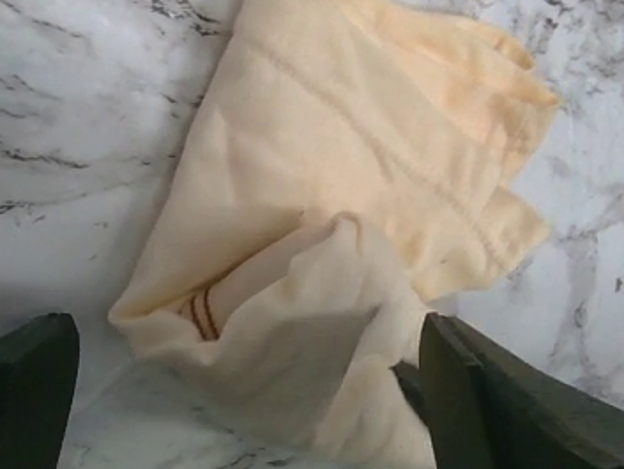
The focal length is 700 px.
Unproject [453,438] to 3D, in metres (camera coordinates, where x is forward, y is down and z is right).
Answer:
(0.121, 0.035, 0.024)

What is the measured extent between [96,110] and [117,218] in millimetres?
24

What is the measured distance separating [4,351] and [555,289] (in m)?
0.23

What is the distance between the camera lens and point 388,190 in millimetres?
178

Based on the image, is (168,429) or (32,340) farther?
(168,429)

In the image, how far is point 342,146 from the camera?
0.17m

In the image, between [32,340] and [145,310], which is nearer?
[32,340]

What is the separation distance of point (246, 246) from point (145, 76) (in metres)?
0.04

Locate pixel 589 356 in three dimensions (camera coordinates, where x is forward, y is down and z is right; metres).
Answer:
(0.326, 0.057, 0.128)

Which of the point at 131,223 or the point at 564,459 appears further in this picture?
the point at 131,223

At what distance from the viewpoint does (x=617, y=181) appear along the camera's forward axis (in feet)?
0.99

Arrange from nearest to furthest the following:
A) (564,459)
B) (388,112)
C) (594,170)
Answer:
(564,459), (388,112), (594,170)

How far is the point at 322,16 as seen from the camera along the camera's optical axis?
0.16m

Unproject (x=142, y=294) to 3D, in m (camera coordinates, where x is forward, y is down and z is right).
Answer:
(0.152, 0.013, -0.038)

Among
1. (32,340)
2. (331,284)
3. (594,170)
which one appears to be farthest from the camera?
(594,170)

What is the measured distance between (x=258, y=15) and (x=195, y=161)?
1.36 inches

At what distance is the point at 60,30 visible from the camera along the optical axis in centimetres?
13.5

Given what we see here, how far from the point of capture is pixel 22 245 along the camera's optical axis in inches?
5.53

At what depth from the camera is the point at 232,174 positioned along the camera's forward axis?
0.15 metres

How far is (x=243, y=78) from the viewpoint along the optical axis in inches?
6.00

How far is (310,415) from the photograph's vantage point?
15.9 cm

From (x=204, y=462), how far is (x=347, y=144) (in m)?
0.10

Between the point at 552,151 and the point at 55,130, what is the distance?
0.19m
